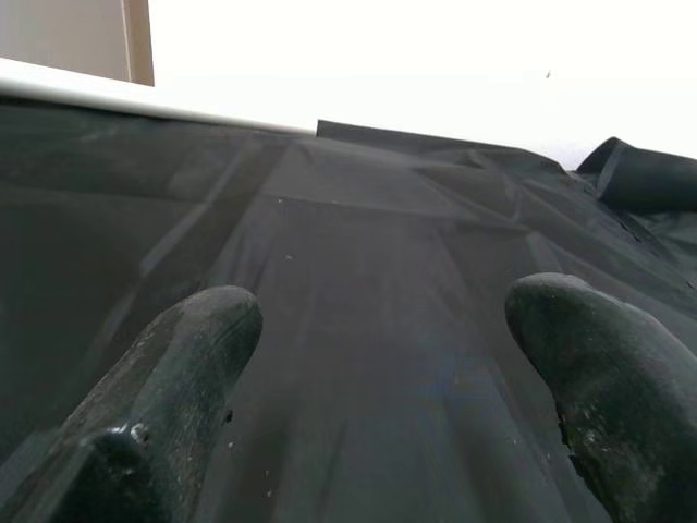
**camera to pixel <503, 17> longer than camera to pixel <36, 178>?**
yep

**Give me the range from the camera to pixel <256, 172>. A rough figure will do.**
373 mm

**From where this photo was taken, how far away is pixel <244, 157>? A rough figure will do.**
395 mm

